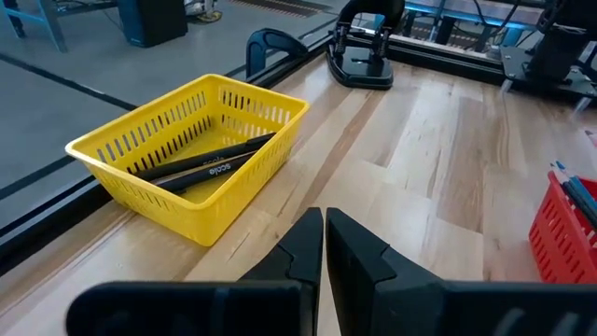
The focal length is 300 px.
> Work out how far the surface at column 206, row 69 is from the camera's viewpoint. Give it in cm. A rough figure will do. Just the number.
255
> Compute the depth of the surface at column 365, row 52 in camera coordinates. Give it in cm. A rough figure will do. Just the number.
53
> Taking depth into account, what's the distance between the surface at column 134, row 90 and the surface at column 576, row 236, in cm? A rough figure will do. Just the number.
248
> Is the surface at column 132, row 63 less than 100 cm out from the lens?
No.
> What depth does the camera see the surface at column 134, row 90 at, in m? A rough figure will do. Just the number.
2.16
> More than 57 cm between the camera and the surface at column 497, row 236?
No.
